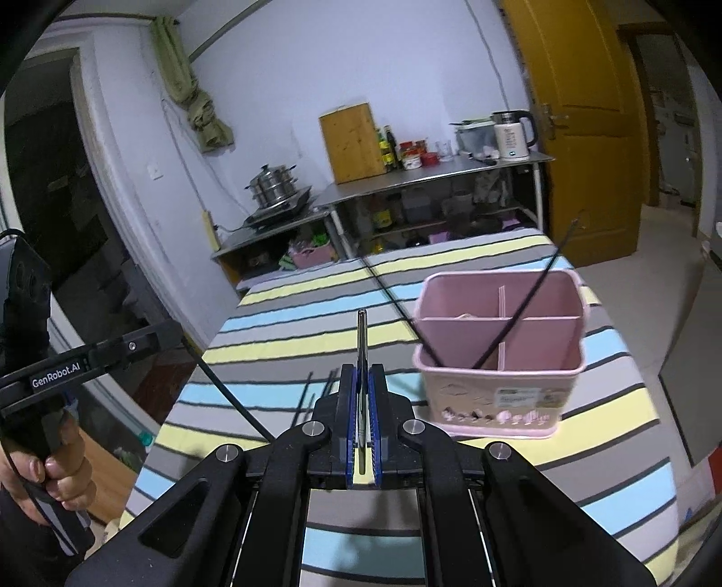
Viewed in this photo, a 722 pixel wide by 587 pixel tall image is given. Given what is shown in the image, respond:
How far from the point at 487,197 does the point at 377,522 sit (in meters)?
1.59

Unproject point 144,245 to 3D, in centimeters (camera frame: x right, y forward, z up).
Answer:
(-104.8, 104.1, 28.0)

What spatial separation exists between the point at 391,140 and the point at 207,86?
128.8cm

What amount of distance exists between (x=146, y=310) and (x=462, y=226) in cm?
233.5

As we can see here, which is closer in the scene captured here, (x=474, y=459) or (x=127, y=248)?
(x=474, y=459)

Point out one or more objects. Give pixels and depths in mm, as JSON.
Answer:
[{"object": "striped counter", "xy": [280, 316], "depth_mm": 571}, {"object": "thin metal utensil", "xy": [361, 334], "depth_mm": 140}, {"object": "pink holder", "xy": [498, 361], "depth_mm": 220}]

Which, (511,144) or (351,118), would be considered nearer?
(511,144)

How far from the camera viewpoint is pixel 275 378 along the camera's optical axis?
424 millimetres

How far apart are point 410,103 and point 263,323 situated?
4.707 feet

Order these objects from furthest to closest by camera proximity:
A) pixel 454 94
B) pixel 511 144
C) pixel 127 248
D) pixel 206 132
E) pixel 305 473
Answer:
pixel 206 132 → pixel 454 94 → pixel 127 248 → pixel 511 144 → pixel 305 473

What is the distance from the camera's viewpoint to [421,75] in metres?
1.14

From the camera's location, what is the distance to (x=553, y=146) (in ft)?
3.13

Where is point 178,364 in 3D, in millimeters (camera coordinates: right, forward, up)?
(-1441, 1845, -495)

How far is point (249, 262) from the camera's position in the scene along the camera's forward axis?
1.58 m

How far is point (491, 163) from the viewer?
1019mm

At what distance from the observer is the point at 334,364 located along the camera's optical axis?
1.340 feet

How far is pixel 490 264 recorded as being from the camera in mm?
483

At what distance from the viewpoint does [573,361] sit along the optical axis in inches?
7.05
